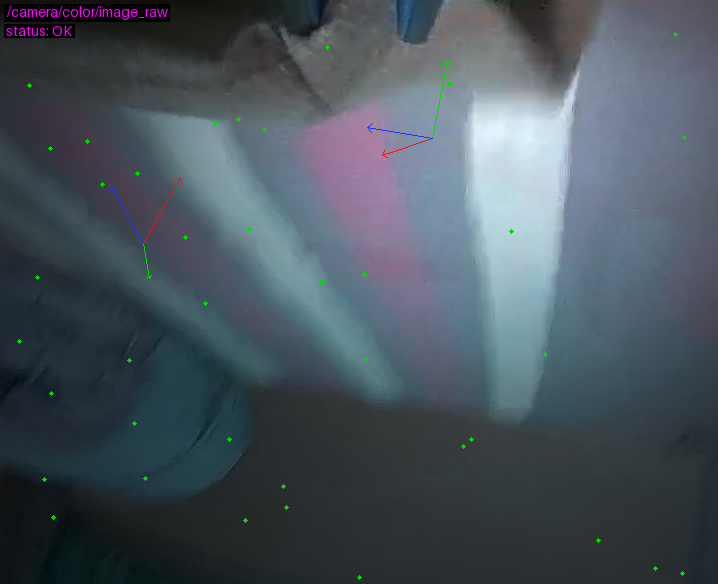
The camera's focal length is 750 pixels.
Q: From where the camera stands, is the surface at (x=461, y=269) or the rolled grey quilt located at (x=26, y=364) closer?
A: the surface at (x=461, y=269)
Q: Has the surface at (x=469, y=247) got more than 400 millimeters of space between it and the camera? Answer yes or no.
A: yes
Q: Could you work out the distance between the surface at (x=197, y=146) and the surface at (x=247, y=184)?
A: ~53 millimeters
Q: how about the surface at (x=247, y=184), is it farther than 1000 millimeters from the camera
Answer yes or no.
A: no
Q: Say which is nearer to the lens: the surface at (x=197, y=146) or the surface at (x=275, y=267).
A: the surface at (x=197, y=146)
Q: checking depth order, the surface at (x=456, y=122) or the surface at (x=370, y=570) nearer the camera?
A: the surface at (x=456, y=122)
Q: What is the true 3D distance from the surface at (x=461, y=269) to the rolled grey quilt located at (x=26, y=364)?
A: ~656 millimeters
